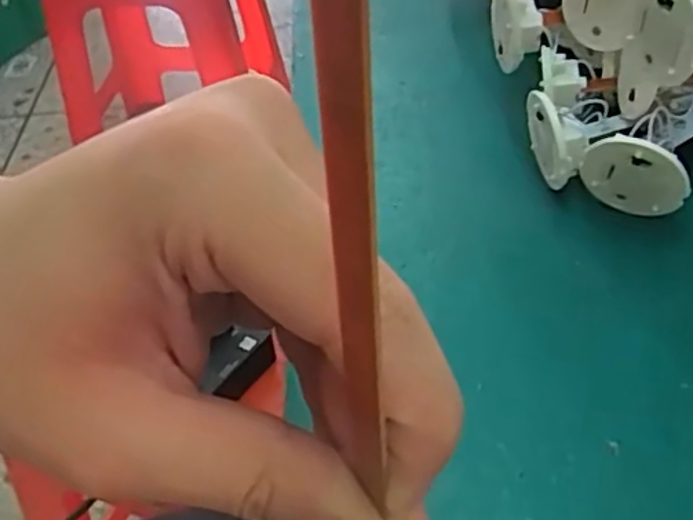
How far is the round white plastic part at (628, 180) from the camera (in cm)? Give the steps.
Endpoints: (579, 177), (689, 178)
Physical size ≈ 4.0 cm
Size in the image = √((689 - 579)² + (178 - 177)²) = 110 px
Focal length ≈ 780 px
Distance = focal length · physical size / size in the image = 780 · 4.0 / 110 = 28.4 cm
